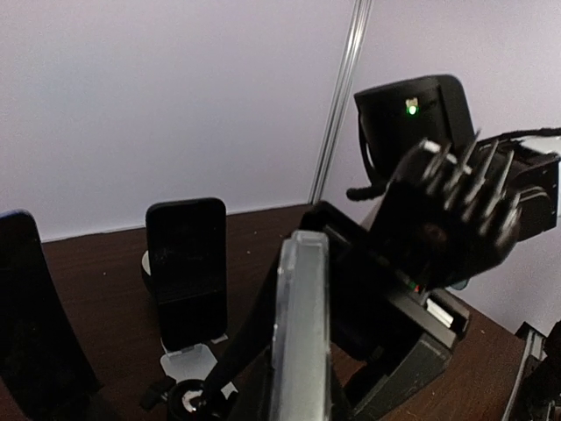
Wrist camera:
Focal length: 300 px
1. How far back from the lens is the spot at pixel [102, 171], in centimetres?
50.5 centimetres
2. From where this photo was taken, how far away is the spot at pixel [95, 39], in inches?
15.1 inches
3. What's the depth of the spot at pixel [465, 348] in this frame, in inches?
14.9 inches
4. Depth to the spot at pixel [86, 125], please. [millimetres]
447 millimetres
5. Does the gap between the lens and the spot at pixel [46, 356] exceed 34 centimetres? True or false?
False
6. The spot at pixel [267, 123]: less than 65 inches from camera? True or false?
True
